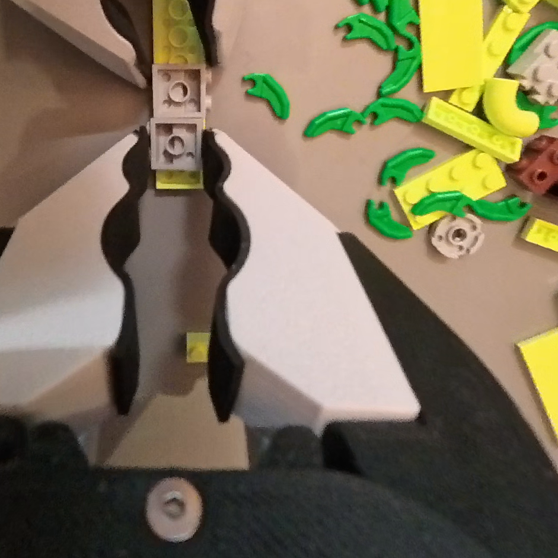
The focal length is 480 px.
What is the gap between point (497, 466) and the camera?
7.0 cm

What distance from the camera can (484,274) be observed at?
7.47 inches

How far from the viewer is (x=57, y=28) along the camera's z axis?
0.100 meters

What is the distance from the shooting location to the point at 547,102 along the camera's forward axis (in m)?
0.160

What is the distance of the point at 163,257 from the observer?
166 mm

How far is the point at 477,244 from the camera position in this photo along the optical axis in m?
0.178

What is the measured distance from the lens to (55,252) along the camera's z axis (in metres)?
0.082

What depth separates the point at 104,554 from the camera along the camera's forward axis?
51mm

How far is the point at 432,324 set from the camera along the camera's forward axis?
0.085m
